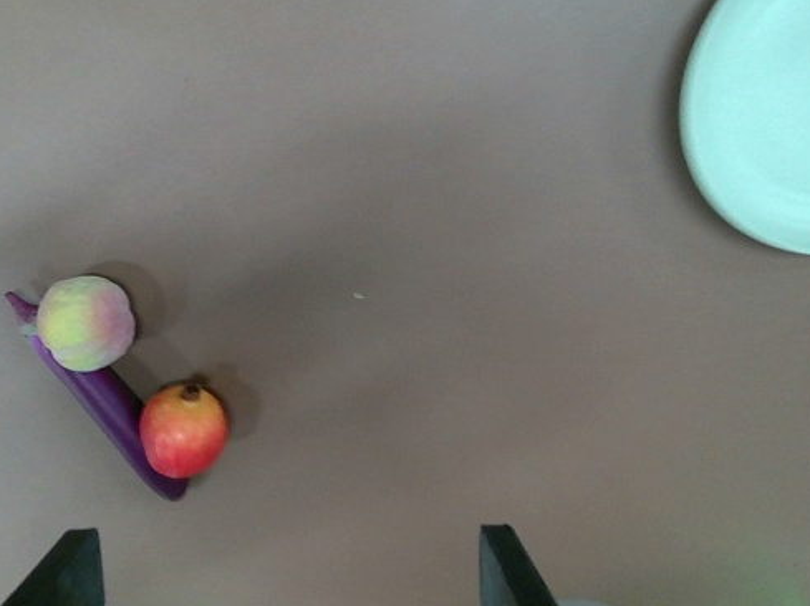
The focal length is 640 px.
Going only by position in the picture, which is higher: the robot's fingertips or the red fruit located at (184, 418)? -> In the picture, the red fruit located at (184, 418) appears higher than the robot's fingertips.
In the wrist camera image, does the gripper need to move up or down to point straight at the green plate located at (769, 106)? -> In the gripper's camera frame, the direction toward the green plate located at (769, 106) is up.
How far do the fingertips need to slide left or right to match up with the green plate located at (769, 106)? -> Taken left-right from the claw, the green plate located at (769, 106) is located 30.2 centimetres right.
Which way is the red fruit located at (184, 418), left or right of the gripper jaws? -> Compared with the jaws, the red fruit located at (184, 418) is off to the left.
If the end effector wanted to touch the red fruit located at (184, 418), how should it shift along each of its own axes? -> Using the gripper's own axes, the move from the fingertips to the red fruit located at (184, 418) is 11.2 centimetres left, 8.1 centimetres down and 37.5 centimetres forward.
